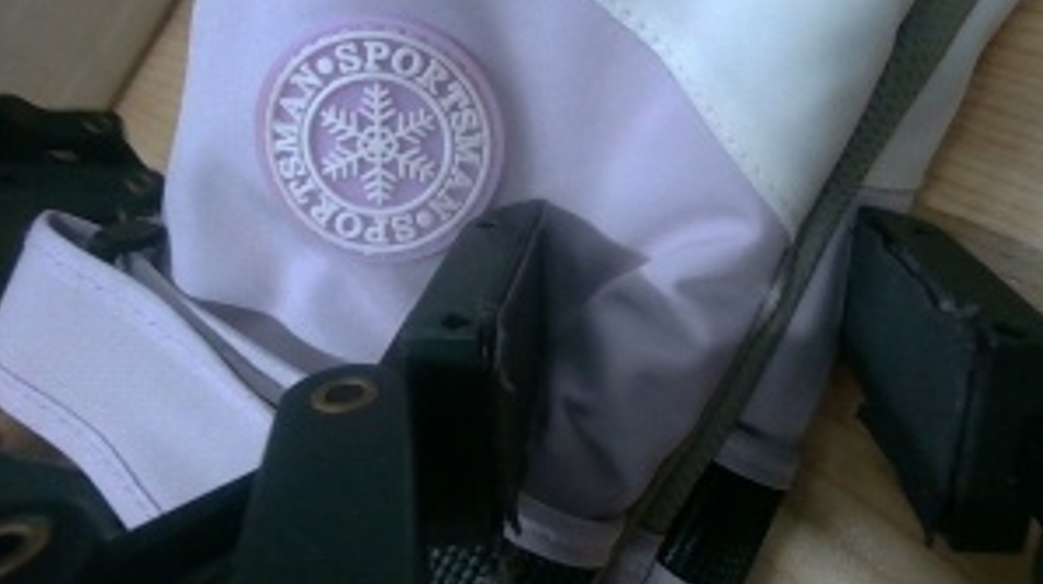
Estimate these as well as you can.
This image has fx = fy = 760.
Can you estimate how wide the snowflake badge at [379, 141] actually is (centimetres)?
about 3.1 centimetres
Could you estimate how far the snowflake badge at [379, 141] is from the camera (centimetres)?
about 10.2 centimetres
